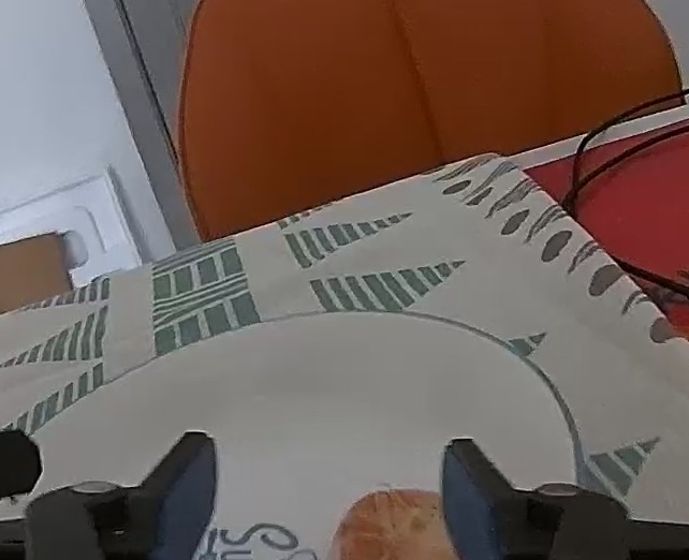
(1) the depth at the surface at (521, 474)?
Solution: 216 mm
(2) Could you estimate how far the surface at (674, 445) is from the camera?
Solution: 237 mm
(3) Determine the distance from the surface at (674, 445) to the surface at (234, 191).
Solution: 514 mm
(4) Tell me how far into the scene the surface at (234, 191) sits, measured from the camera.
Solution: 691 mm
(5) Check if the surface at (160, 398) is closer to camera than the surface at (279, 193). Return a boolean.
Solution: True
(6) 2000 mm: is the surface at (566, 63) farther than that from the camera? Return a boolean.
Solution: False
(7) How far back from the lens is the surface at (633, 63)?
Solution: 695 mm
